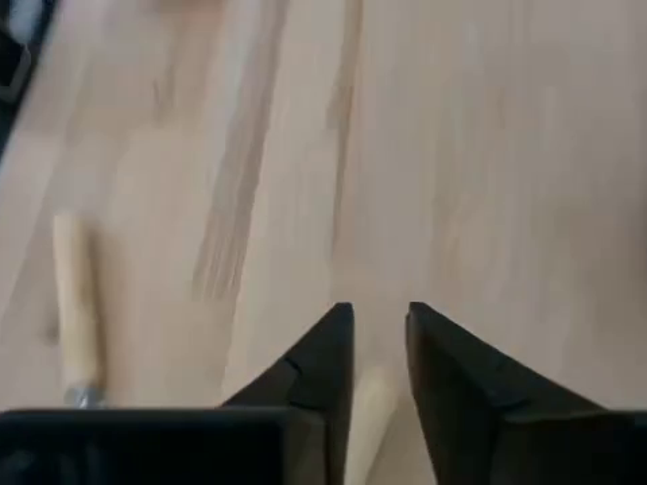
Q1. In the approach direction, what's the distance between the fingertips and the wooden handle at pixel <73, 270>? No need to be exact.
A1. About 11 centimetres

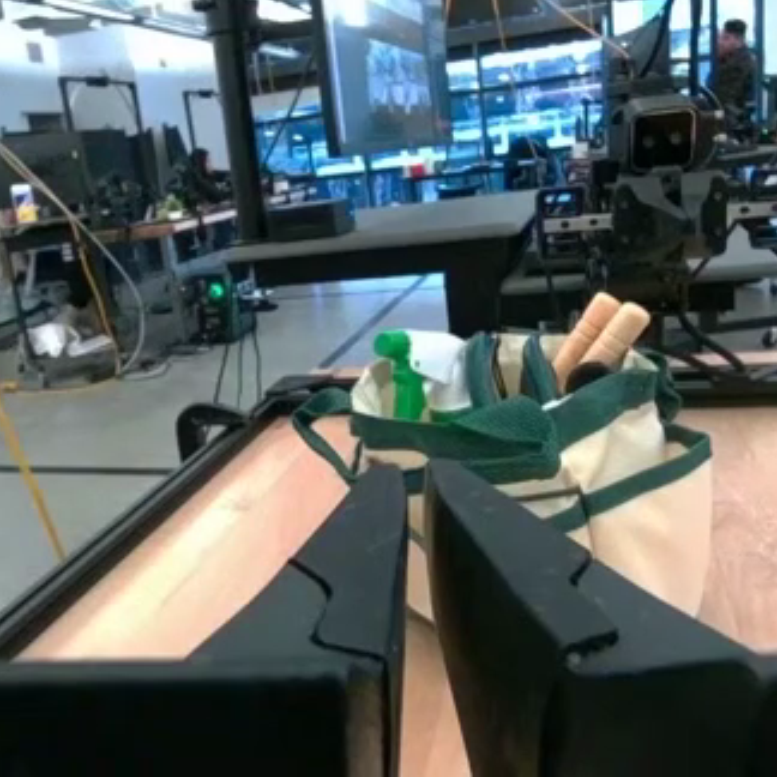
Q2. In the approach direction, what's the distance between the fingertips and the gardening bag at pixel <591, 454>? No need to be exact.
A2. About 19 centimetres

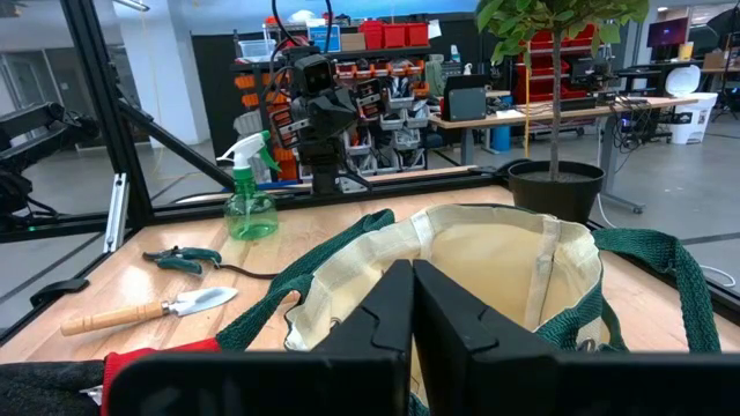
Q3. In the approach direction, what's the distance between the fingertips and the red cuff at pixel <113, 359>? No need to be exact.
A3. About 12 centimetres

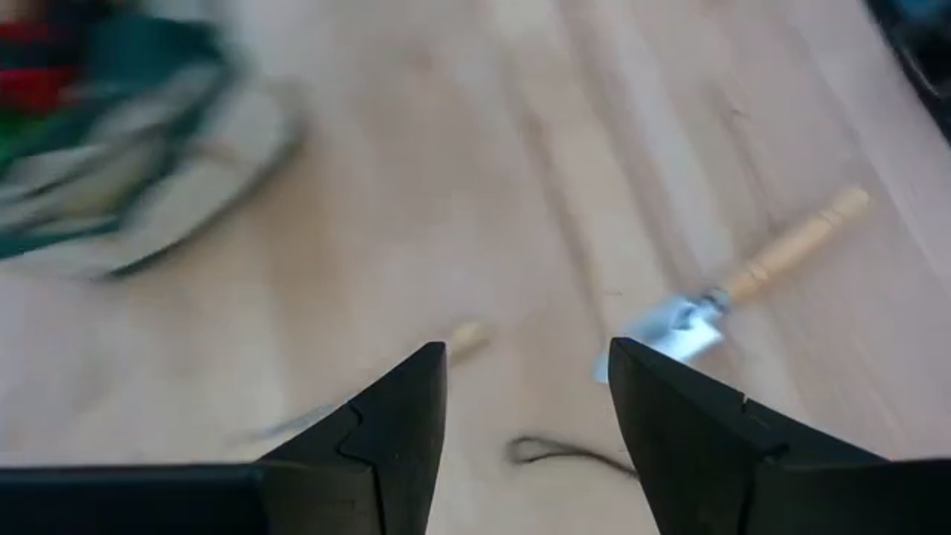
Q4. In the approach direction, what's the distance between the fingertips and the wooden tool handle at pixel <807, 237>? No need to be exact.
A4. About 17 centimetres

